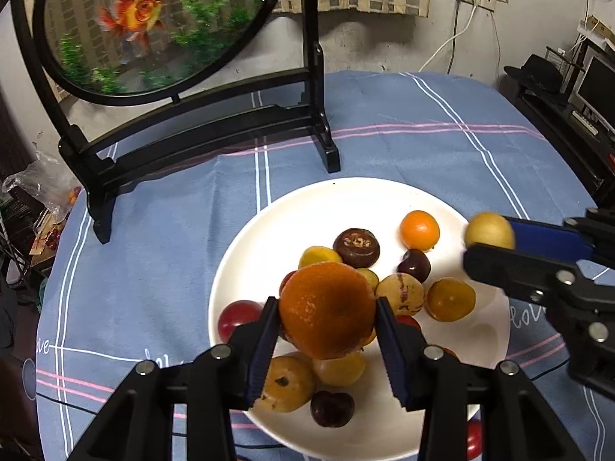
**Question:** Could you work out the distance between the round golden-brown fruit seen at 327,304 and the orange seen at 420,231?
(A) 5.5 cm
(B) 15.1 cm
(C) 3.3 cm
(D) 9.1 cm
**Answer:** B

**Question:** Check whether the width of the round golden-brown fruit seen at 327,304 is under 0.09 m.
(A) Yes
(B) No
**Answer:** A

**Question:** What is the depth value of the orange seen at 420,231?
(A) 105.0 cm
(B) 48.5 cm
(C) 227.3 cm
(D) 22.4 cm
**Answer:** D

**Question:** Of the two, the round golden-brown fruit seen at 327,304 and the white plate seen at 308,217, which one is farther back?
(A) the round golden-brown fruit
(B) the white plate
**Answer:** B

